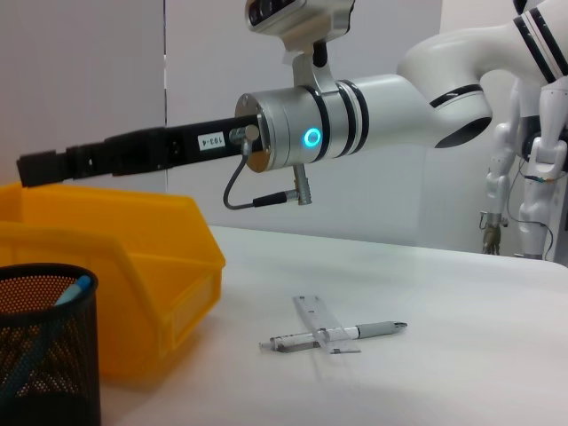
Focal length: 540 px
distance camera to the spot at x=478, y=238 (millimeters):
2402
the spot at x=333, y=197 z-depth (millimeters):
822
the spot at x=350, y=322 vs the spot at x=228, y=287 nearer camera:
spot at x=350, y=322
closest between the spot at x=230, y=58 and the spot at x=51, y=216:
spot at x=51, y=216
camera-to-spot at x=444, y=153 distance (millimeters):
2402
